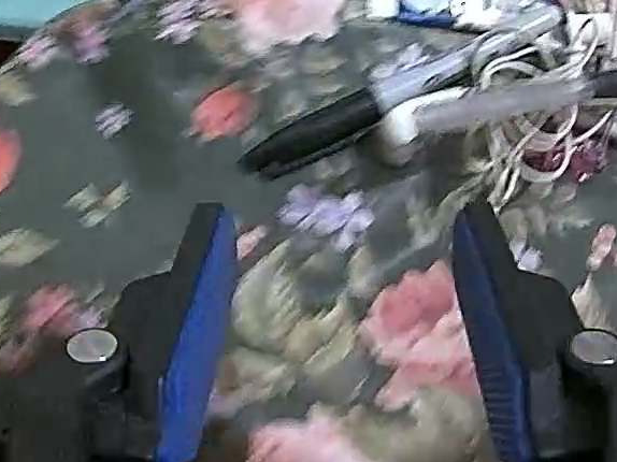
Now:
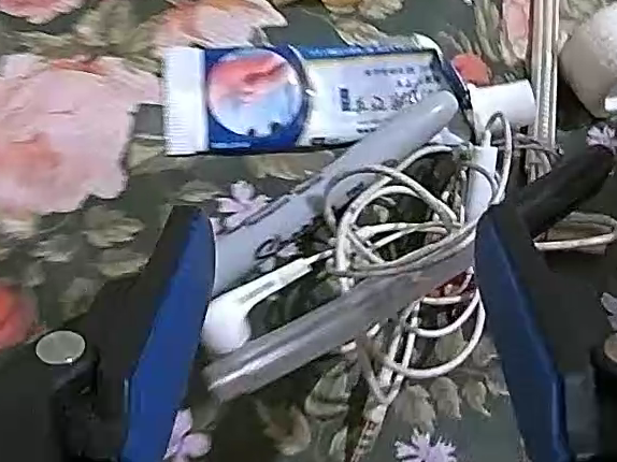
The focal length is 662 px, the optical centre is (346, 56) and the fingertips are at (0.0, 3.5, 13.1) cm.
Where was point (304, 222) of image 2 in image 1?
[459, 69]
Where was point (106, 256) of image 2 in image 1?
[313, 80]
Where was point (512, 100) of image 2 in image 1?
[596, 22]
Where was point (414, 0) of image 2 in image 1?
out of view
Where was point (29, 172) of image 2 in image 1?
[272, 12]
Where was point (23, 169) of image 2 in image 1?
[267, 9]
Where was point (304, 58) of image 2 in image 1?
out of view
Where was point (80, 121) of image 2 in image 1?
out of view
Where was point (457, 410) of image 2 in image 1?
[543, 230]
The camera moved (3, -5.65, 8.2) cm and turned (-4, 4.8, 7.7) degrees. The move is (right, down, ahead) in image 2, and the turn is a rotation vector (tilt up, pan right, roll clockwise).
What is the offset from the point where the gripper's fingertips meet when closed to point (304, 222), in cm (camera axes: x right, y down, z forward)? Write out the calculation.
In image 1: (459, 69)
Lens distortion: small
Without the rotation = (459, 69) rotated by (4, -4.8, -7.7) degrees = (401, 12)
Parallax in y = 12 - 222 = -210 px
Pixels from centre = 12 - 56 = -44 px
Depth = (focal length × move down - pixels from centre × move ahead) / parallax = (662 × (-5.65) - (-44) × 8.2) / (-210) = (-3740.3 - (-360.8)) / (-210) = -3379.5 / (-210) = 16.1 cm
Right of the camera ≈ -1.0 cm
Down from the camera ≈ 4.2 cm
Offset = (right, down, depth) - fingertips = (-1.0, 4.2, 16.1) - (0.0, 3.5, 13.1) = (-1.0, 0.7, 3.0) cm
Between the fingers? no
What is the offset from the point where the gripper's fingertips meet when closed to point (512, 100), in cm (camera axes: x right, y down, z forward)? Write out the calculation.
In image 1: (596, 22)
Lens distortion: significant, but it mostly cancels in the depth
Without the rotation = (596, 22) rotated by (4, -4.8, -7.7) degrees = (527, -52)
Parallax in y = -52 - 100 = -152 px
Pixels from centre = -52 - 56 = -108 px
Depth = (focal length × move down - pixels from centre × move ahead) / parallax = (662 × (-5.65) - (-108) × 8.2) / (-152) = (-3740.3 - (-885.6)) / (-152) = -2854.7 / (-152) = 18.8 cm
Right of the camera = (x - centre x) × depth / focal length = (512 - 346) × 18.8 / 662 = 4.7 cm
Down from the camera = (y - centre y) × depth / focal length = (100 - 56) × 18.8 / 662 = 1.2 cm
Offset = (right, down, depth) - fingertips = (4.7, 1.2, 18.8) - (0.0, 3.5, 13.1) = (4.7, -2.3, 5.7) cm
Between the fingers? no
